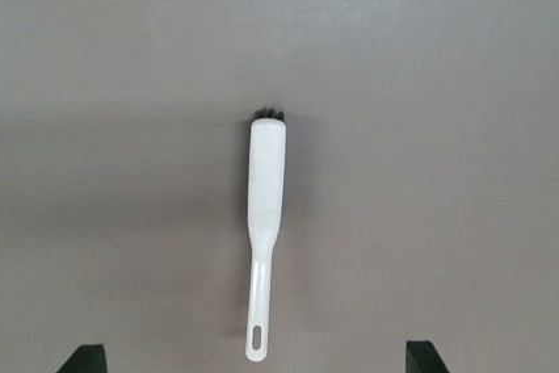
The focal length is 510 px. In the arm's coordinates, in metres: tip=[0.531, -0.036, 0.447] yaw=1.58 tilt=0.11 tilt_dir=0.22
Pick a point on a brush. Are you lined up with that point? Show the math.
Brush: at (261, 189)
Going straight down, the gripper lands at: (268, 139)
Offset right in the image ≈ -0.010 m
Offset up in the image ≈ -0.058 m
Image right, in the arm's axes = (cos(yaw), sin(yaw)) = (cos(1.58), sin(1.58)) = (-0.009, 1.000)
Image up, in the arm's axes = (-sin(yaw), cos(yaw)) = (-1.000, -0.009)
Move = offset right × image right + offset up × image up = -0.010 × (-0.009, 1.000) + (-0.058) × (-1.000, -0.009) = (0.058, -0.009) m
New position = tip + move = (0.531, -0.036) + (0.058, -0.009) = (0.589, -0.045) m
Distance to move = √(0.058² + (-0.009)²) = 0.059 m
Lined up (within 0.02 m)? 0.059 ≥ 0.02, so no
